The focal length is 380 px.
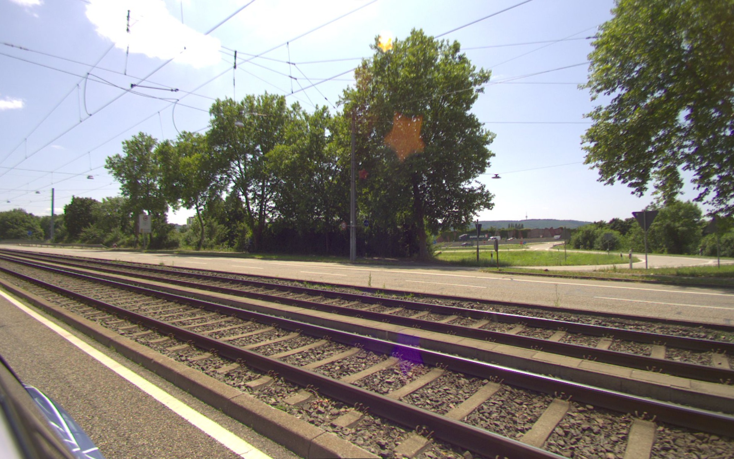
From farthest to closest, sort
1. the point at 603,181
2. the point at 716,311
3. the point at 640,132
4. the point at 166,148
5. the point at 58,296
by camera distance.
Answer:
the point at 166,148
the point at 603,181
the point at 640,132
the point at 58,296
the point at 716,311

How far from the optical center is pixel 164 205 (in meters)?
57.6

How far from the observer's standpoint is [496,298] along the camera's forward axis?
1008 centimetres

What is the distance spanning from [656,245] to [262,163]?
68747 mm

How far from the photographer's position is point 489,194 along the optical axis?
30432 millimetres

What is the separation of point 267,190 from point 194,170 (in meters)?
8.89

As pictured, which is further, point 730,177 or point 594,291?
point 730,177

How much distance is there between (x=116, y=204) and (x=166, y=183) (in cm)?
3210

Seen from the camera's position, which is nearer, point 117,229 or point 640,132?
point 640,132

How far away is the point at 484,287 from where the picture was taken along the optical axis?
12.8 meters

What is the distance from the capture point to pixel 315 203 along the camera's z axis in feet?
114

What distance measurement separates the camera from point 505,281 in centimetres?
1513

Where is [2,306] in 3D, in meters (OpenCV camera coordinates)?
(-7.97, 1.70, 8.48)

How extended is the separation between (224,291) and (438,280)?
816cm

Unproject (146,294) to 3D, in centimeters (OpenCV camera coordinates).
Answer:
(-602, 180, 1068)

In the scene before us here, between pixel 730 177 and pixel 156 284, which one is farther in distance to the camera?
pixel 730 177

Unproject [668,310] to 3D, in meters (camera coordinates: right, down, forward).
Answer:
(6.69, 1.74, 8.32)

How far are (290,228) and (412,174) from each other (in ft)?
61.3

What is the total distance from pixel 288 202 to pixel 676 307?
37574 mm

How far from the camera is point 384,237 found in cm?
3720

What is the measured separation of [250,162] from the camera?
4335 centimetres

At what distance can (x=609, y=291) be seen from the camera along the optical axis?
1214 centimetres

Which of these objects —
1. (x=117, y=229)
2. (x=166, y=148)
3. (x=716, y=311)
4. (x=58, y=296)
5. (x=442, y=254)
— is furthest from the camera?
(x=117, y=229)
